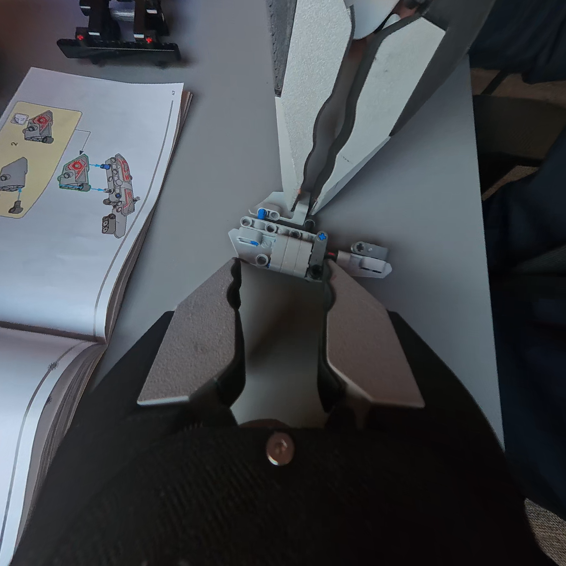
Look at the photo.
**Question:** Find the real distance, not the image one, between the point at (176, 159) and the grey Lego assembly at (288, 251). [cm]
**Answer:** ~11.4 cm

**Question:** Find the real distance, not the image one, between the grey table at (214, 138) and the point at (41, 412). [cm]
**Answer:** ~19.3 cm

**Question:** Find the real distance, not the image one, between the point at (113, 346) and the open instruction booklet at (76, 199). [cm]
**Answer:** ~10.3 cm

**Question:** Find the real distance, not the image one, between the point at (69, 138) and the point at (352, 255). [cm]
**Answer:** ~21.9 cm

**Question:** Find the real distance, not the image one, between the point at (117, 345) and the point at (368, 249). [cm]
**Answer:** ~16.2 cm

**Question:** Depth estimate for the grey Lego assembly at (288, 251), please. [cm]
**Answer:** ~14.3 cm

